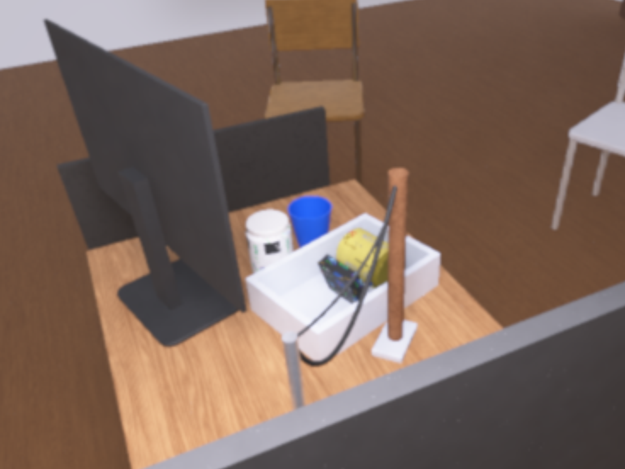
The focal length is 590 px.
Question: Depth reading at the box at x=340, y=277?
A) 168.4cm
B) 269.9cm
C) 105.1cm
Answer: C) 105.1cm

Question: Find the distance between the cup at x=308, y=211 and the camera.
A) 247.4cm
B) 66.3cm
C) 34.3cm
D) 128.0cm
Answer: D) 128.0cm

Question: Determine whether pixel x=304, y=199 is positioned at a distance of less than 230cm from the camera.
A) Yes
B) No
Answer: A) Yes

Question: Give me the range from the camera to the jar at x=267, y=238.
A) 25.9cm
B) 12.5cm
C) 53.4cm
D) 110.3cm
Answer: D) 110.3cm

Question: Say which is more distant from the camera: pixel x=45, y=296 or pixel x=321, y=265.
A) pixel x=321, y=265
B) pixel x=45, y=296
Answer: B) pixel x=45, y=296

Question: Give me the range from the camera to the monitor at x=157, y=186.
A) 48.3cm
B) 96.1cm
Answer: B) 96.1cm

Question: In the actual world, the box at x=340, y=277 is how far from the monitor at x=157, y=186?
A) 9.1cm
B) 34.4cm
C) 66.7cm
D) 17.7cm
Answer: B) 34.4cm

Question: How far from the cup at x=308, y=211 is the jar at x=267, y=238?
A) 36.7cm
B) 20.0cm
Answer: B) 20.0cm

